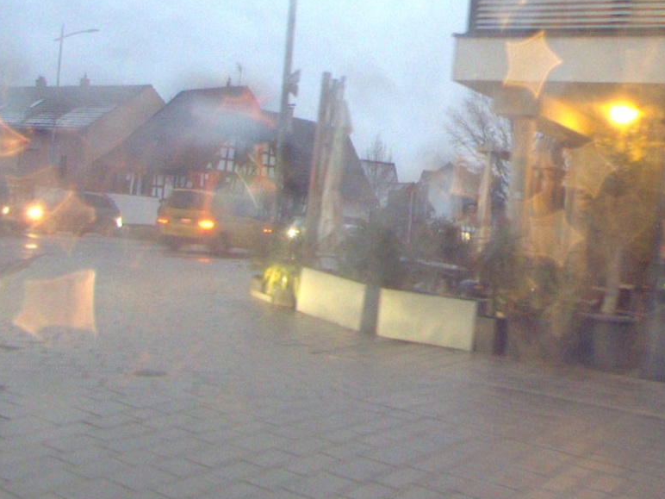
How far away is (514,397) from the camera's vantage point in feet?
23.2

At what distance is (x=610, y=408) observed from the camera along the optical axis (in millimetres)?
6986

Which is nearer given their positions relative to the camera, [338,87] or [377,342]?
[377,342]

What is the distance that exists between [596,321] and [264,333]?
11.9ft

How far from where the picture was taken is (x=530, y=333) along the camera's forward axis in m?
9.05

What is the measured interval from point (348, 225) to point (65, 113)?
54656mm

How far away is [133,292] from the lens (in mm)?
10904

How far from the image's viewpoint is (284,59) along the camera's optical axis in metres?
12.5

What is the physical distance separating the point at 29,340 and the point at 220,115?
4523cm

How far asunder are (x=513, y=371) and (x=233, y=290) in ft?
15.4

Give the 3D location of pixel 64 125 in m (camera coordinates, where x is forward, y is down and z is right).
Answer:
(59.95, -7.99, -17.57)

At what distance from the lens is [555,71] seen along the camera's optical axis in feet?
28.1

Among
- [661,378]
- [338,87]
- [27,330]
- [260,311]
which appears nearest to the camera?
[27,330]

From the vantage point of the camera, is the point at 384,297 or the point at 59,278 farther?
the point at 59,278

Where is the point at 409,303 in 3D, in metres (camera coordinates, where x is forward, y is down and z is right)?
(9.98, 0.62, 0.92)

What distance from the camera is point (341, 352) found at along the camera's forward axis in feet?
29.3

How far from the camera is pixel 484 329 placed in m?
9.57

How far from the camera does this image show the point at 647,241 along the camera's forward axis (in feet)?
32.6

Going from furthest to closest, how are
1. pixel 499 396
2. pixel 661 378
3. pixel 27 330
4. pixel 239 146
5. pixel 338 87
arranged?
pixel 239 146
pixel 338 87
pixel 661 378
pixel 27 330
pixel 499 396

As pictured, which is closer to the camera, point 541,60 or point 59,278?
point 541,60

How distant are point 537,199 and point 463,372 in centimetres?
431

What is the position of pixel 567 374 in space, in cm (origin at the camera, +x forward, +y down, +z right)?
(878, 128, 250)

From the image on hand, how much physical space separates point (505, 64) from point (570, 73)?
2.46 ft
